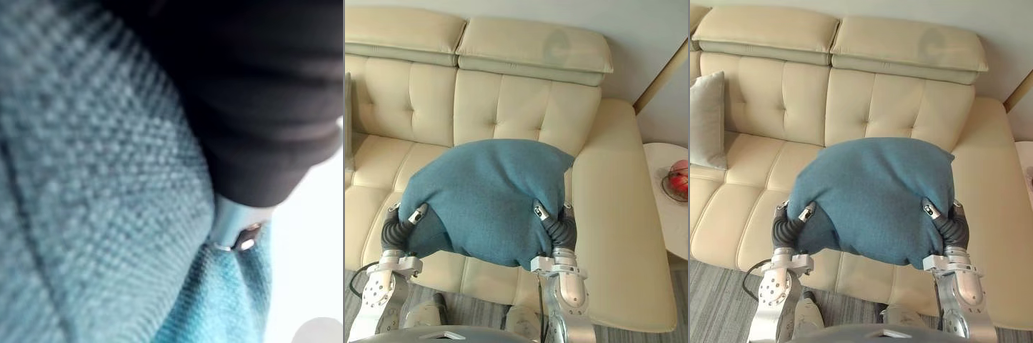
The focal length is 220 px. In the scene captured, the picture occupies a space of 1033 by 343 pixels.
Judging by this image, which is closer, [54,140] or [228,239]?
[54,140]

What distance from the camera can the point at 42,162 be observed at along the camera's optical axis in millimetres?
38

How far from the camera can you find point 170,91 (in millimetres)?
62

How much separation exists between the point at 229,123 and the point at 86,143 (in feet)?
0.140

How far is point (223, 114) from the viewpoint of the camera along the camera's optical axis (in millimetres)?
66

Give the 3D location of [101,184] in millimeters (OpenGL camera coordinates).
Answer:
(-16, -3, -47)

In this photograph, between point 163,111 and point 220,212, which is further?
point 220,212

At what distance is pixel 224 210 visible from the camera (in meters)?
0.086

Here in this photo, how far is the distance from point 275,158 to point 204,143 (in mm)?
22

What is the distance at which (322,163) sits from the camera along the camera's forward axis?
0.264 feet

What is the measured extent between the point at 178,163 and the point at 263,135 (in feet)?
0.086

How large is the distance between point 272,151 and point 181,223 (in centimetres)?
3.5

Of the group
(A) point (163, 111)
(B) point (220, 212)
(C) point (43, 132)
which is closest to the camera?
(C) point (43, 132)

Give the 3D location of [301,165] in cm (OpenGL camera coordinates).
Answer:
(4.1, 0.2, -7.1)

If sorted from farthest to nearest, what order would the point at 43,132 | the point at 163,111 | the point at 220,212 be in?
the point at 220,212, the point at 163,111, the point at 43,132

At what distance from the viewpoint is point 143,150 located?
0.055m

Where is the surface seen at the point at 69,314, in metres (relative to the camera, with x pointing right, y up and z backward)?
(-0.021, -0.029, -0.042)

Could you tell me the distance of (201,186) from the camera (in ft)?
0.237

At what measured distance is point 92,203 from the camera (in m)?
0.045

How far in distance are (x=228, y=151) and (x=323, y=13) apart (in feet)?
0.122

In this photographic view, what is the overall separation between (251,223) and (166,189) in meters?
0.048

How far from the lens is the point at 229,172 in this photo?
0.250 feet
